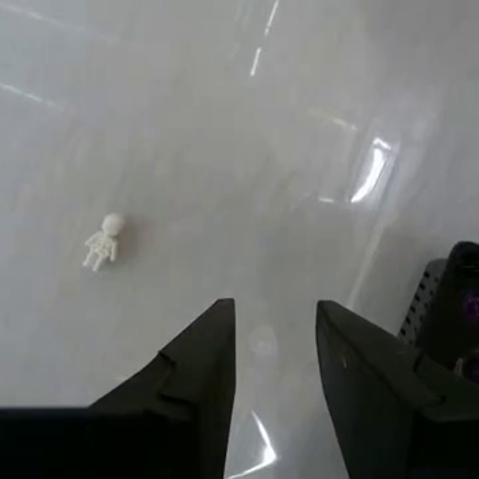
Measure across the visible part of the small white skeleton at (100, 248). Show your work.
Real size ≈ 3.4 cm
Edge pixels: (96, 271), (108, 215)
Size in pixels = √((108 - 96)² + (271 - 215)²) = 57 px
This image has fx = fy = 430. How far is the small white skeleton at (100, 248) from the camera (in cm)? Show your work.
Distance from the camera = focal length · real size / size in pixels = 430 · 3.4 / 57 = 25.6 cm
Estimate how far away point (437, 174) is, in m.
0.244
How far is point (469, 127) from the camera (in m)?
0.240
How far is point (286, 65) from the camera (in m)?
0.241
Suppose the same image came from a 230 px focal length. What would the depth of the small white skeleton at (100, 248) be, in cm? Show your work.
Distance from the camera = focal length · real size / size in pixels = 230 · 3.4 / 57 = 13.7 cm
